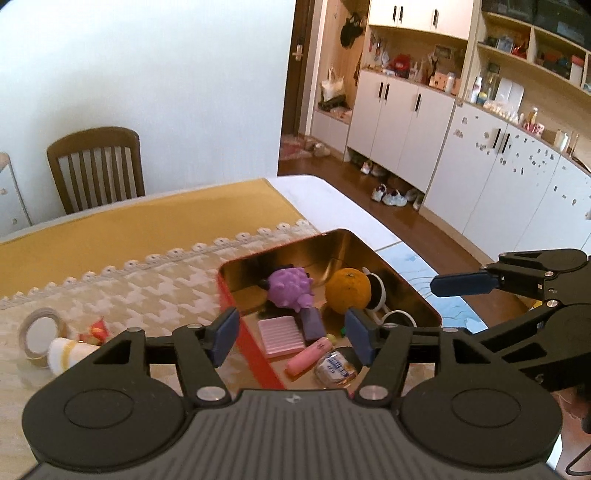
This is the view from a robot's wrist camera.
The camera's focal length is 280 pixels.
> What's the camera depth reading for the point at [200, 27]? A rough figure will do.
Approx. 78 cm
> depth of the point at [239, 292]
A rough figure will do.
Approx. 32 cm
> For this image, determine the depth of the white tube at [70, 355]. A rough figure will do.
Approx. 19 cm
> how far between the purple spiky toy at [290, 288] and the white tube at [70, 355]
A rough figure will do.
Approx. 24 cm
> please estimate depth for the point at [207, 193]
A rough figure will do.
Approx. 50 cm
> Is it the wrapped packet at [334, 369] or the purple spiky toy at [290, 288] that's farther from the camera?
The purple spiky toy
> What's the distance between the pink tube at [308, 356] and the wrapped packet at [334, 369]? A rough figure will do.
Approx. 3 cm
> Tell me how far into the scene the pink ridged block at [281, 335] sits, measured from the camera. A rough figure will do.
Approx. 28 cm
